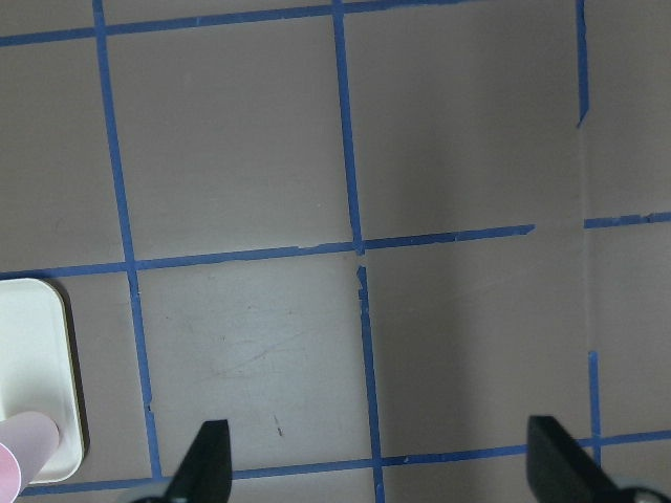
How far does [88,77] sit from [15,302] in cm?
24.7

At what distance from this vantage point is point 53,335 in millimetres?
514

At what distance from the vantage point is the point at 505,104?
1.635ft

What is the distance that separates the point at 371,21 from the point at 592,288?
1.186 ft

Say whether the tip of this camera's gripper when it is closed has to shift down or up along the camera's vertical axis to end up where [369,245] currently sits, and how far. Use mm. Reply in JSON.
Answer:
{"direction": "up", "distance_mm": 66}

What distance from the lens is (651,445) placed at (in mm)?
533

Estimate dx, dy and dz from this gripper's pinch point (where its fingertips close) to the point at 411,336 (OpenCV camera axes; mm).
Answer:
(66, 32, 360)

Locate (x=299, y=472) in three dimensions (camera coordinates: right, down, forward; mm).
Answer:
(-43, 240, 534)

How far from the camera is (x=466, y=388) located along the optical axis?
0.526m

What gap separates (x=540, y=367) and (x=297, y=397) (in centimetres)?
26.5

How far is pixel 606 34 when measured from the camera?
1.614ft

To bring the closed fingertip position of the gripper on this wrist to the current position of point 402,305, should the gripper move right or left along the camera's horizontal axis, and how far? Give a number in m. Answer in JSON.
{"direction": "right", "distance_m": 0.055}

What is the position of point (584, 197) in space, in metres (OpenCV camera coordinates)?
(0.257, -0.059, 0.508)

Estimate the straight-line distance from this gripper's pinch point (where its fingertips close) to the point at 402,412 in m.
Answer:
0.390

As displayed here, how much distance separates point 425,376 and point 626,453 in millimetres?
241

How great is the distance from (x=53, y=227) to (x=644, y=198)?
619 millimetres

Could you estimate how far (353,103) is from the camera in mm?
497

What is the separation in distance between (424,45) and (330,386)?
368 millimetres

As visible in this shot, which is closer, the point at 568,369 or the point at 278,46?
the point at 278,46

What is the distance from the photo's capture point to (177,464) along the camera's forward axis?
1.749ft

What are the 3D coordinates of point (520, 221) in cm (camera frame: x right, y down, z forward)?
(19.1, -3.4, 51.0)

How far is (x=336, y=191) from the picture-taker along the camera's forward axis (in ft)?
1.659

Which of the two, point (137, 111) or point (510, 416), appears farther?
point (510, 416)

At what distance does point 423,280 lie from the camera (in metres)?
0.515
